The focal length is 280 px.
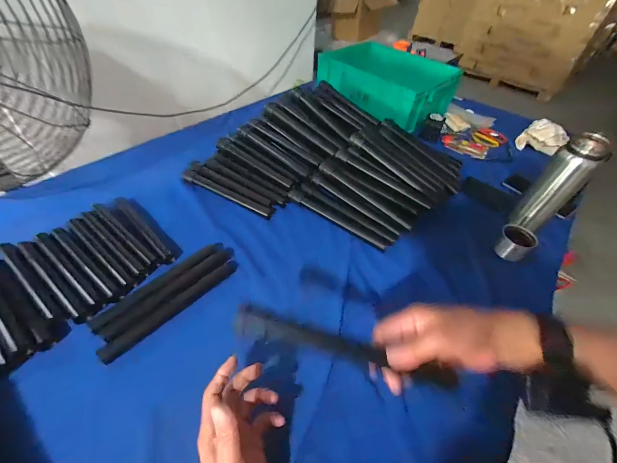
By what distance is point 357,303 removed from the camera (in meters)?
0.494

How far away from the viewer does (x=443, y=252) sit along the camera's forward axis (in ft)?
1.938

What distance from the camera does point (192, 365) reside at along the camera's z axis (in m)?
0.440

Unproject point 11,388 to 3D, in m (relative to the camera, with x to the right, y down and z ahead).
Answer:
(-0.390, 0.206, 0.366)

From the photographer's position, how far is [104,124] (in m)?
0.866

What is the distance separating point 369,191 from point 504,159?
21.19 inches

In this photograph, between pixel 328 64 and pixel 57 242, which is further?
pixel 328 64

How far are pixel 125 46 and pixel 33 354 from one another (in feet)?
2.984

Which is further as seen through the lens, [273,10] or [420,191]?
[273,10]

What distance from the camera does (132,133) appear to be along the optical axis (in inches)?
36.95

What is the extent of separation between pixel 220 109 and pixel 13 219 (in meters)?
0.800

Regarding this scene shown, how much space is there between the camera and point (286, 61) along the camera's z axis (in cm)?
127.3

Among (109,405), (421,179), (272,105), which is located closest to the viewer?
(109,405)

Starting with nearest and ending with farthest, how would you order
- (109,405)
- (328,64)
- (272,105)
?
(109,405)
(272,105)
(328,64)

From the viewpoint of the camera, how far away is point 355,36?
162.1 centimetres

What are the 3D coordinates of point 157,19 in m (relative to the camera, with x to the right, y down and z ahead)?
(-0.488, -0.685, 0.900)

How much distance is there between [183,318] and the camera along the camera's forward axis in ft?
1.533

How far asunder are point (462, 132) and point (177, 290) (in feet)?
3.141

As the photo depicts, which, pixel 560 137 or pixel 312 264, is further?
pixel 560 137

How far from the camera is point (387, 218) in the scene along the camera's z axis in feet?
1.995

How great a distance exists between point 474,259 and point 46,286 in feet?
2.617

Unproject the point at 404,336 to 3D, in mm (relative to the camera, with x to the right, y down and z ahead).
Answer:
(109, 119, 316)

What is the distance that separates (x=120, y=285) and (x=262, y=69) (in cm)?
109.1
